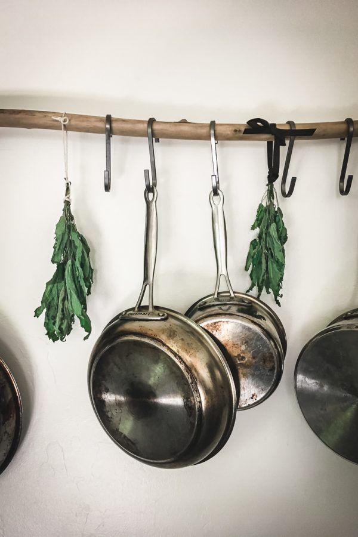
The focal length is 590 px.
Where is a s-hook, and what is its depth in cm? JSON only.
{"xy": [108, 153], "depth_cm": 97.3}
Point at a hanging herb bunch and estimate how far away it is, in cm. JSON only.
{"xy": [67, 275], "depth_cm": 96.0}
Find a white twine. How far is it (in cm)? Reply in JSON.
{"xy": [65, 150], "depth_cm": 99.9}
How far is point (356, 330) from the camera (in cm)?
97.8
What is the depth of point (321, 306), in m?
1.098
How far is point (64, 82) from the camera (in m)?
1.029
